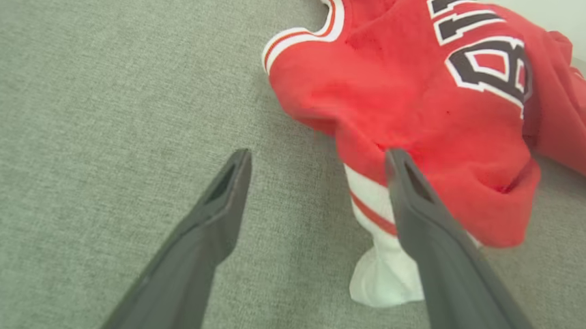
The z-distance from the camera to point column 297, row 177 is 18 cm.
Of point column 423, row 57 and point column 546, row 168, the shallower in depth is point column 423, row 57.
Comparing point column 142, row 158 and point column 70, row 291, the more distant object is point column 142, row 158.
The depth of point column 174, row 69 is 19 cm.
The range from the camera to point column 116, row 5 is 21 cm.
